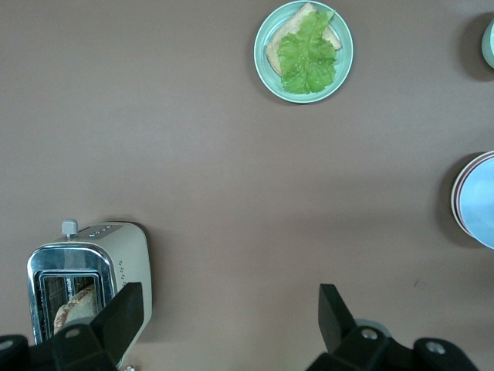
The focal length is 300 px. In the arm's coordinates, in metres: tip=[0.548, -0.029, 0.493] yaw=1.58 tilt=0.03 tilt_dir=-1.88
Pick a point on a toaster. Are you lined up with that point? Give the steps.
Toaster: at (89, 274)
Going straight down, the gripper lands at: (250, 199)
Error right in the image ≈ -0.270 m
Error up in the image ≈ -0.107 m
Image right, in the arm's axes = (cos(yaw), sin(yaw)) = (cos(1.58), sin(1.58)) = (-0.009, 1.000)
Image up, in the arm's axes = (-sin(yaw), cos(yaw)) = (-1.000, -0.009)
Move = error right × image right + error up × image up = -0.270 × (-0.009, 1.000) + (-0.107) × (-1.000, -0.009) = (0.109, -0.269) m
Goal = tip + move = (0.548, -0.029) + (0.109, -0.269) = (0.657, -0.298) m
Length of the move = √(0.109² + (-0.269)²) = 0.290 m
Lined up (within 0.02 m)? 0.290 ≥ 0.02, so no
